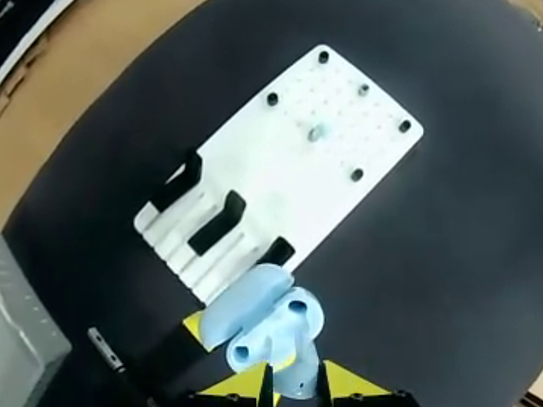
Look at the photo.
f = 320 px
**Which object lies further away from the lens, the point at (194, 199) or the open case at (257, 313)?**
The point at (194, 199)

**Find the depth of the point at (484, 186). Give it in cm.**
About 31.2 cm

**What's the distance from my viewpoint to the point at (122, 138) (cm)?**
About 35.4 cm

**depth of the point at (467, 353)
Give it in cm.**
About 28.1 cm

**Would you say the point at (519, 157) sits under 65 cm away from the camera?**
Yep

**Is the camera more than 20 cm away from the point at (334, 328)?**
Yep

